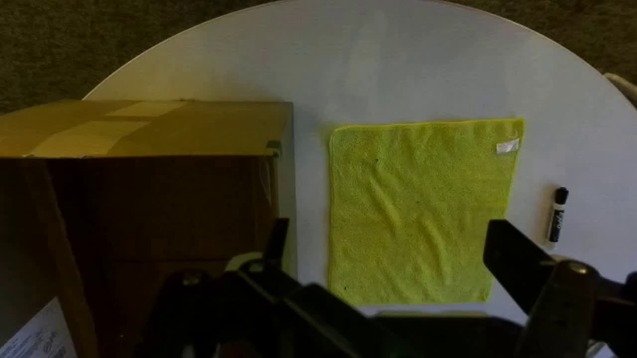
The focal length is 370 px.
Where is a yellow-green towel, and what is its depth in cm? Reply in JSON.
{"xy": [422, 208], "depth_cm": 64.0}
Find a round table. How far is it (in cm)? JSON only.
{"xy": [398, 65], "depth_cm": 54.8}
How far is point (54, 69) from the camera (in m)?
1.54
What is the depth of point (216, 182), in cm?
59.9
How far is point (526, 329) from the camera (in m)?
0.08
